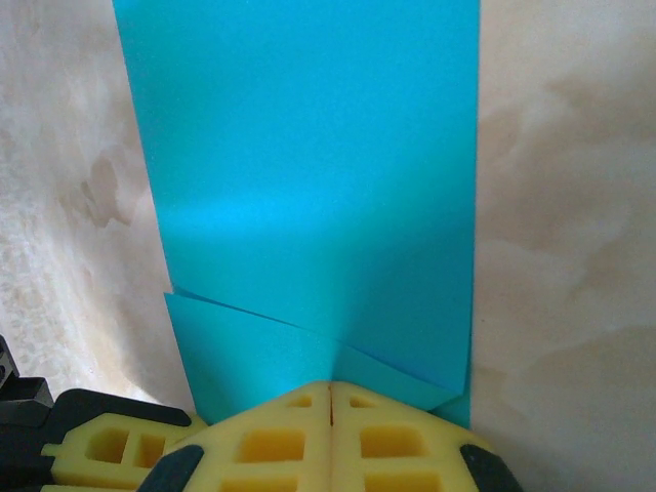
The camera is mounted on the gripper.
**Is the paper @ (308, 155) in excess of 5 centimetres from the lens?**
Yep.

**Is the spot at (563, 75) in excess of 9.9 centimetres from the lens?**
Nope.

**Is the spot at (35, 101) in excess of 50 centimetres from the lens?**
Nope.

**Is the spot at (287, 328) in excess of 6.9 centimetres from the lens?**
Yep.

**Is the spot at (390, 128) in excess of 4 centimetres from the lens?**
Yep.

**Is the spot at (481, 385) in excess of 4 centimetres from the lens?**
Yep.

